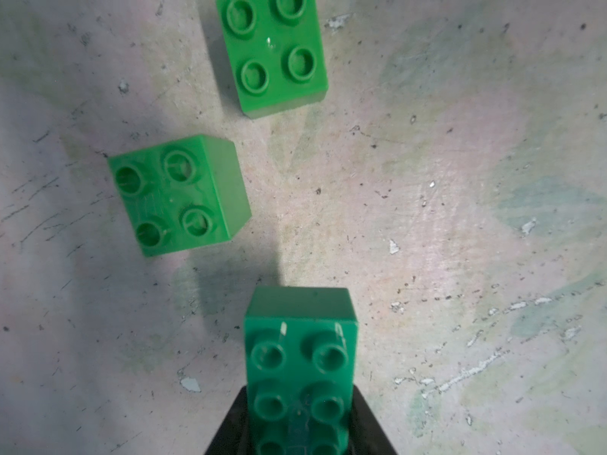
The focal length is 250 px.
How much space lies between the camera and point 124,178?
76 mm

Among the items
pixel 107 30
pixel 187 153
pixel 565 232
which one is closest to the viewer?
pixel 187 153

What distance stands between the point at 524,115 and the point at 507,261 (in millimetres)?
60

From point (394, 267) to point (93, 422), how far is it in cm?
20.0

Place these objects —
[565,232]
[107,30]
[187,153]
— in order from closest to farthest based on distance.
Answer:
[187,153]
[107,30]
[565,232]

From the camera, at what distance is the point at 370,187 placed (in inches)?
4.51

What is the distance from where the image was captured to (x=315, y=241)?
121 mm

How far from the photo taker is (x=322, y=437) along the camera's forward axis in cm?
7.2

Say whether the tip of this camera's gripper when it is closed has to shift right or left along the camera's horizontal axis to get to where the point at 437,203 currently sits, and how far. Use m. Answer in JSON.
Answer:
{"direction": "right", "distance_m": 0.061}

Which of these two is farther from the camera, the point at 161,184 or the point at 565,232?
the point at 565,232

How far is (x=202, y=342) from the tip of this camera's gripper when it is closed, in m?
0.068

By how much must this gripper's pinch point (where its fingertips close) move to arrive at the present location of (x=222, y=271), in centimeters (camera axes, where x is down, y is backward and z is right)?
(-3.5, -3.2, -3.8)

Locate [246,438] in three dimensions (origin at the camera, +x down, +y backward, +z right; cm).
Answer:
(5.7, -7.0, -1.6)

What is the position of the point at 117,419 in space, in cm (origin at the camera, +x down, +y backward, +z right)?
(11.1, -14.9, -11.5)

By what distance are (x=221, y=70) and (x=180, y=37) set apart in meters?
0.018

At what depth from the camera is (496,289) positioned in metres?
0.127

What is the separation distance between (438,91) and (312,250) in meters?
0.080

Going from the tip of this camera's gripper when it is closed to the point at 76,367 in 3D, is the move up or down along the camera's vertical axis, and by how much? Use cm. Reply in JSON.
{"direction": "down", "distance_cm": 1.9}

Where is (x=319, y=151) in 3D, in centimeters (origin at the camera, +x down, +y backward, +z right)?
(-3.0, -11.1, 0.6)

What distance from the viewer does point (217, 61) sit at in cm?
10.3

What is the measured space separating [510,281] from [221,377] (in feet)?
0.520

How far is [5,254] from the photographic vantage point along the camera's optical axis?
122mm

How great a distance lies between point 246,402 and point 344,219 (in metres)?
0.077

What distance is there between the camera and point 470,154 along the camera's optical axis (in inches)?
4.38

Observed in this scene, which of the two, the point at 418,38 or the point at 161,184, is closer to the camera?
the point at 161,184

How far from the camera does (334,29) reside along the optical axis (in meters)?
0.100

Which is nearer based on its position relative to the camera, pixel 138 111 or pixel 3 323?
pixel 138 111
